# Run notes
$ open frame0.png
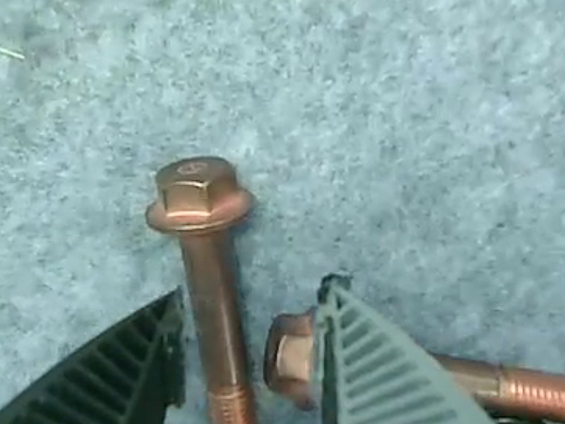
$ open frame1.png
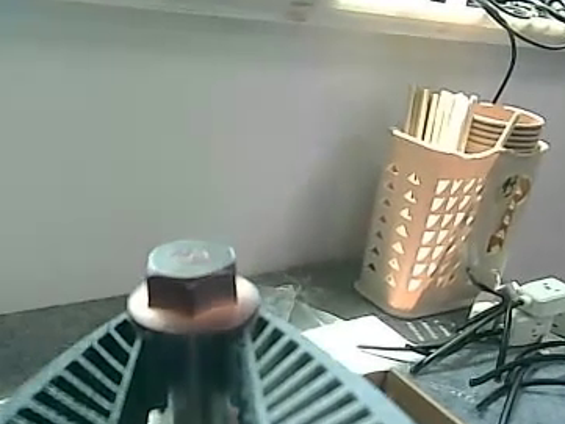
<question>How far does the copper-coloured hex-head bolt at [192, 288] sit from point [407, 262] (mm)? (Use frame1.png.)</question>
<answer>The distance from point [407, 262] to the copper-coloured hex-head bolt at [192, 288] is 562 millimeters.</answer>
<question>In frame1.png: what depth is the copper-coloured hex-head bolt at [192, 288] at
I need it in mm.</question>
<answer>Measured from the camera, the copper-coloured hex-head bolt at [192, 288] is 111 millimeters away.</answer>
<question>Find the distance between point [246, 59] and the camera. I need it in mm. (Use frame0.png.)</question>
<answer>The depth of point [246, 59] is 134 millimeters.</answer>
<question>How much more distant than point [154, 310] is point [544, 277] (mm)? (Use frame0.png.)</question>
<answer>Point [544, 277] is more remote from the camera than point [154, 310] by 25 millimeters.</answer>
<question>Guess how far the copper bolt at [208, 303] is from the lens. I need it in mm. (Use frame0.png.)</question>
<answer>The photo places the copper bolt at [208, 303] at a depth of 137 millimeters.</answer>
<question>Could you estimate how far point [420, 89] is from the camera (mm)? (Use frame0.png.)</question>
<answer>The camera sees point [420, 89] at a depth of 136 millimeters.</answer>
